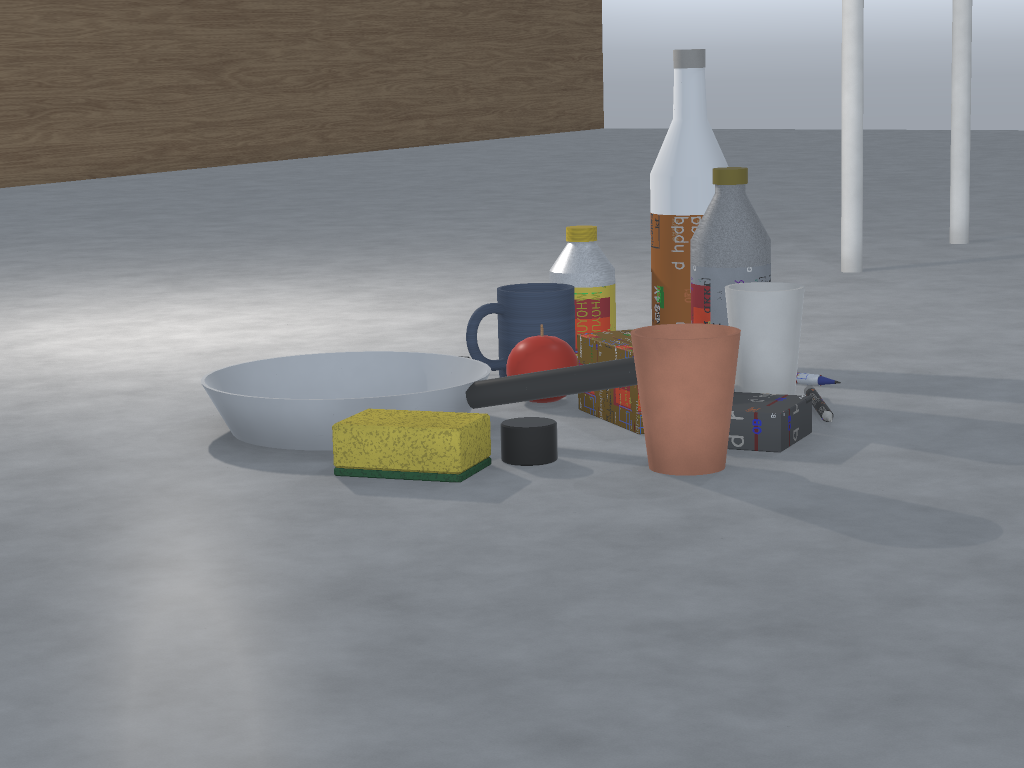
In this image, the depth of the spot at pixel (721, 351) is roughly 1.43 meters.
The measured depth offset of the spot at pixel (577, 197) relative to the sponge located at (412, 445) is 2.51 meters.
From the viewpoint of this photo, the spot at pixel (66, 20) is 4.79 meters away.
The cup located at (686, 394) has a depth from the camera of 1.43 meters.
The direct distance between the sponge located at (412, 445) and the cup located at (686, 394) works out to 0.20 meters.
